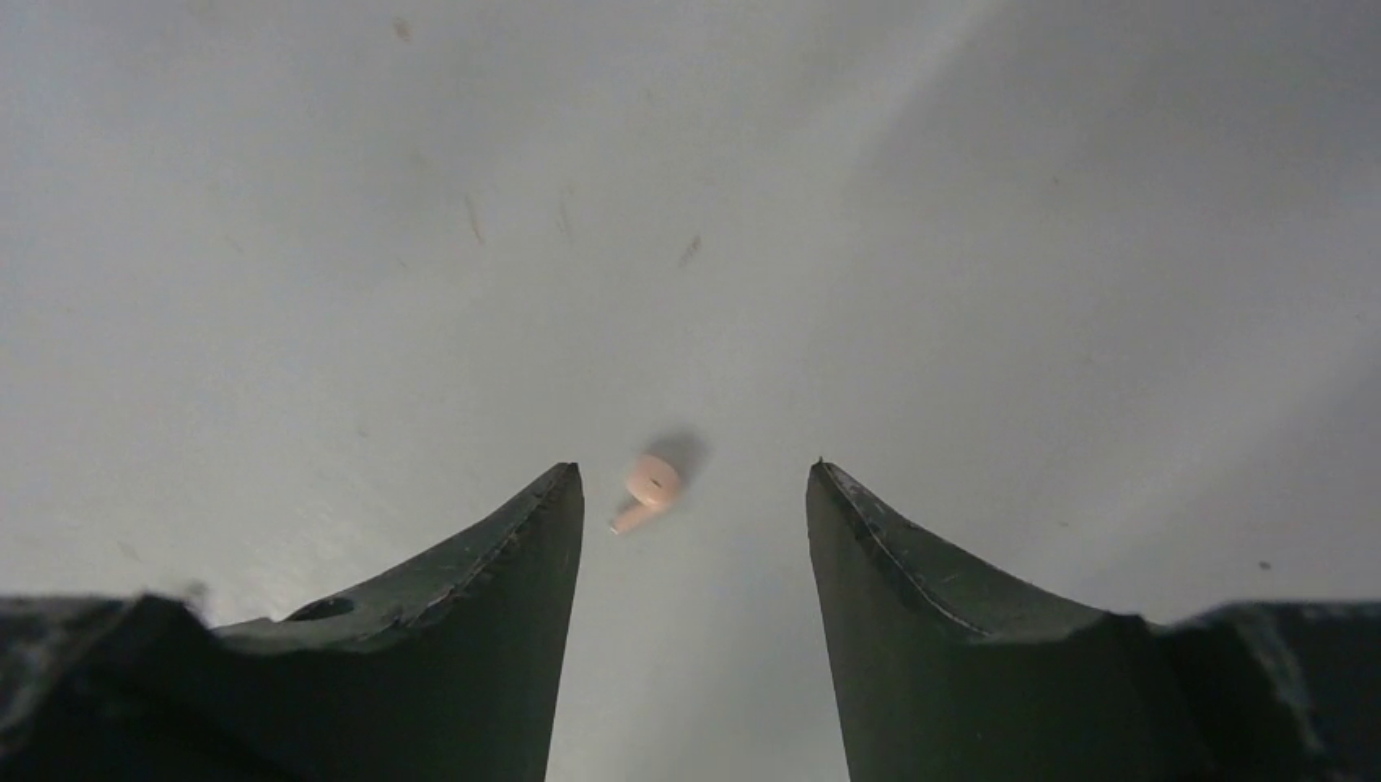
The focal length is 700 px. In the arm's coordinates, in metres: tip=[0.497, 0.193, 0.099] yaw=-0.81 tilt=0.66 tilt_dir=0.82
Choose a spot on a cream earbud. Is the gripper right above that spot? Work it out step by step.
Cream earbud: at (648, 484)
Going straight down, the gripper lands at: (707, 392)
Error right in the picture ≈ -0.020 m
Error up in the picture ≈ -0.032 m
Picture right, in the arm's axes = (cos(yaw), sin(yaw)) = (cos(-0.81), sin(-0.81)) = (0.689, -0.724)
Picture up, in the arm's axes = (-sin(yaw), cos(yaw)) = (0.724, 0.689)
Move = error right · picture right + error up · picture up = -0.020 · (0.689, -0.724) + (-0.032) · (0.724, 0.689) = (-0.037, -0.008) m
Goal = tip + move = (0.497, 0.193) + (-0.037, -0.008) = (0.460, 0.185) m
Distance to move = √((-0.037)² + (-0.008)²) = 0.038 m
Lined up (within 0.02 m)? 0.038 ≥ 0.02, so no
